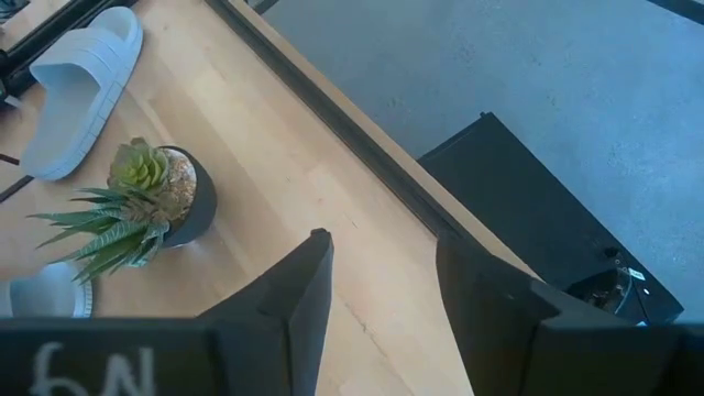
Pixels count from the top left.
Using depth, how far is the surface at [449, 272] from the surface at [611, 243]? -> 63.9 cm
Find out if the surface at [199, 80] is farther than 20 cm from the camera
(Y/N) -> Y
Determine the distance from the surface at [199, 80] to the surface at [556, 136]. -> 116.1 cm
When you look at this photo, can you tell me which of the two, the surface at [611, 243] or the surface at [129, 135], is positioned farther away from the camera that took it? -> the surface at [611, 243]
